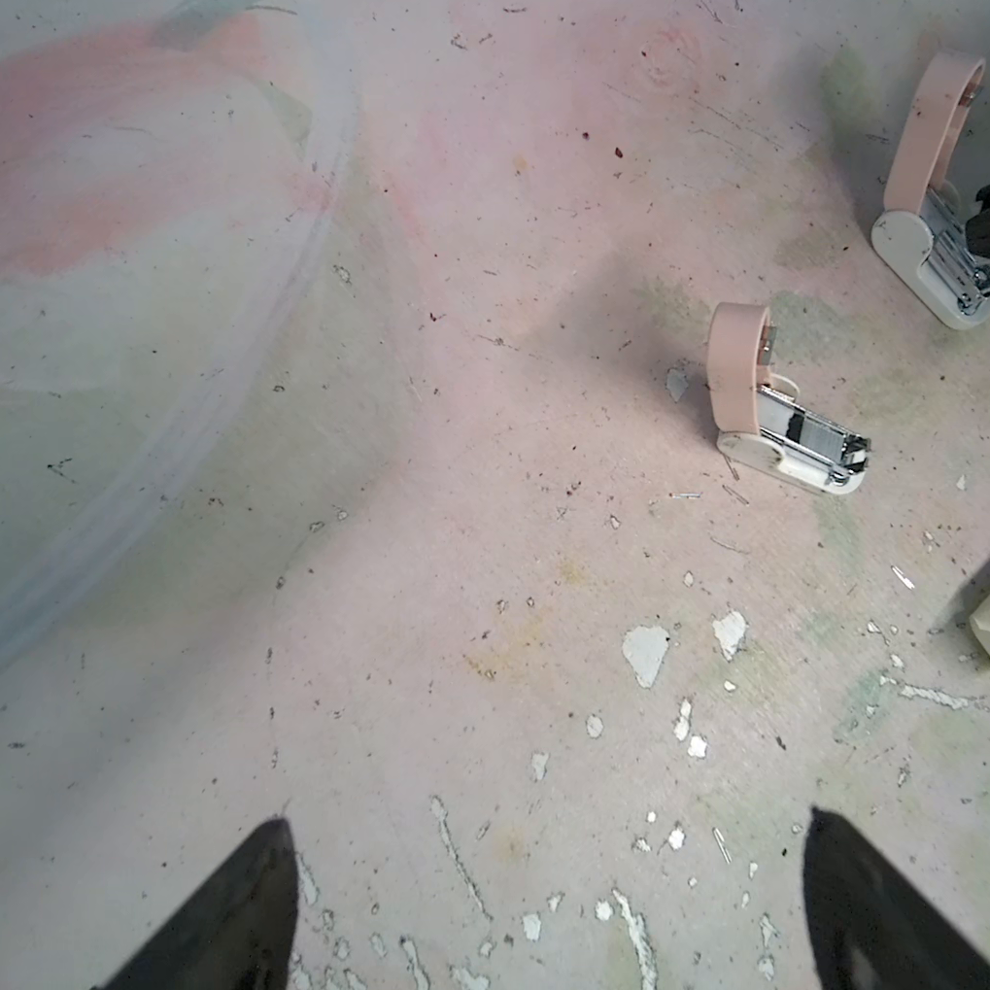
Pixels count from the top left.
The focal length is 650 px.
With this view, which vertical direction should the gripper go to line up with the stapler seen at (x=927, y=133)?
=> up
Quick check: is the stapler seen at (x=927, y=133) on the right side of the gripper?
=> yes
If the camera-carrying gripper advances 100 millimeters, do the fingertips travel past the point even with the stapler seen at (x=927, y=133)?
=> no
